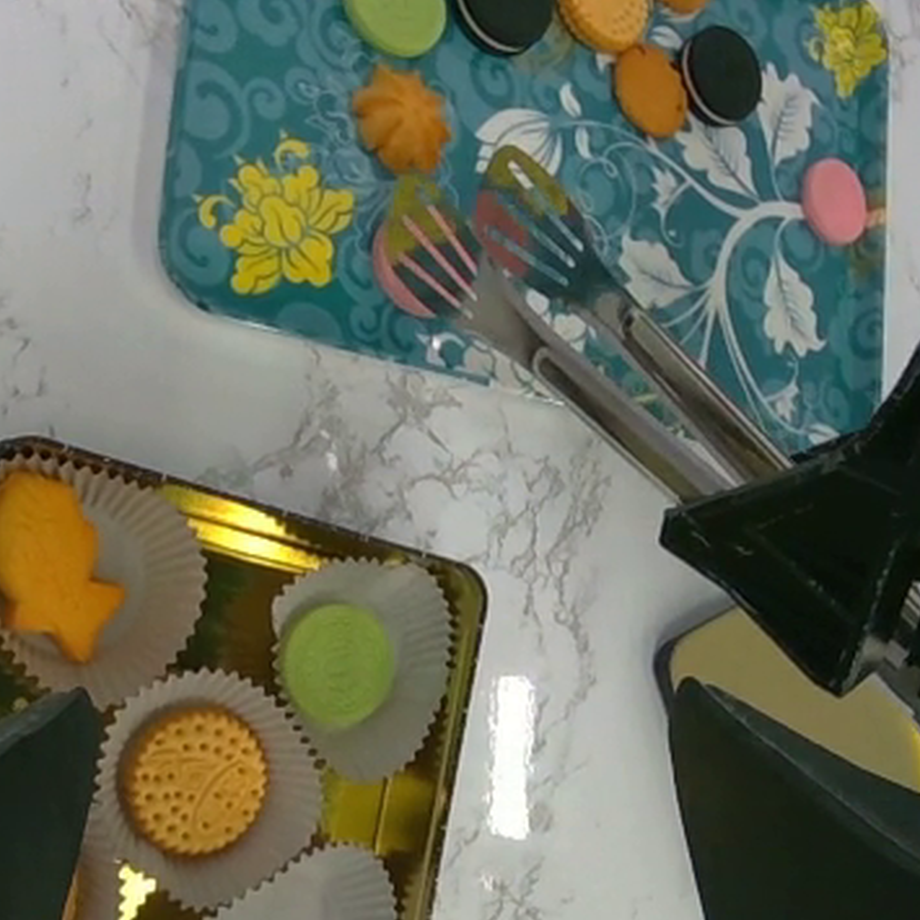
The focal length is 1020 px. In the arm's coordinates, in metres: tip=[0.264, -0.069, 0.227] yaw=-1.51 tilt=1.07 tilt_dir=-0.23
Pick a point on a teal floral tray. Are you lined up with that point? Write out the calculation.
Teal floral tray: pixel (278, 200)
Going straight down, the gripper lands at: (88, 709)
Offset right in the image ≈ 0.063 m
Offset up in the image ≈ 0.189 m
Image right, in the arm's axes = (cos(yaw), sin(yaw)) = (cos(-1.51), sin(-1.51)) = (0.061, -0.998)
Image up, in the arm's axes = (-sin(yaw), cos(yaw)) = (0.998, 0.061)
Move = offset right × image right + offset up × image up = 0.063 × (0.061, -0.998) + 0.189 × (0.998, 0.061) = (0.192, -0.051) m
Target = tip + move = (0.264, -0.069) + (0.192, -0.051) = (0.456, -0.120) m
Distance to move = √(0.192² + (-0.051)²) = 0.199 m
Lined up (within 0.02 m)? 0.199 ≥ 0.02, so no
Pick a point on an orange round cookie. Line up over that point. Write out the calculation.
Orange round cookie: pixel (193, 770)
Going straight down, the gripper lands at: (88, 709)
Offset right in the image ≈ 0.032 m
Offset up in the image ≈ -0.021 m
Image right, in the arm's axes = (cos(yaw), sin(yaw)) = (cos(-1.51), sin(-1.51)) = (0.061, -0.998)
Image up, in the arm's axes = (-sin(yaw), cos(yaw)) = (0.998, 0.061)
Move = offset right × image right + offset up × image up = 0.032 × (0.061, -0.998) + (-0.021) × (0.998, 0.061) = (-0.019, -0.033) m
Target = tip + move = (0.264, -0.069) + (-0.019, -0.033) = (0.245, -0.102) m
Distance to move = √((-0.019)² + (-0.033)²) = 0.038 m
Already lined up (within 0.02 m)? 0.038 ≥ 0.02, so no
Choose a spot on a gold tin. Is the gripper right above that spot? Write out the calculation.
Gold tin: pixel (255, 545)
Going straight down, the gripper lands at: (88, 709)
Offset right in the image ≈ 0.046 m
Offset up in the image ≈ 0.053 m
Image right, in the arm's axes = (cos(yaw), sin(yaw)) = (cos(-1.51), sin(-1.51)) = (0.061, -0.998)
Image up, in the arm's axes = (-sin(yaw), cos(yaw)) = (0.998, 0.061)
Move = offset right × image right + offset up × image up = 0.046 × (0.061, -0.998) + 0.053 × (0.998, 0.061) = (0.056, -0.043) m
Target = tip + move = (0.264, -0.069) + (0.056, -0.043) = (0.320, -0.112) m
Distance to move = √(0.056² + (-0.043)²) = 0.071 m
Lined up (within 0.02 m)? 0.071 ≥ 0.02, so no
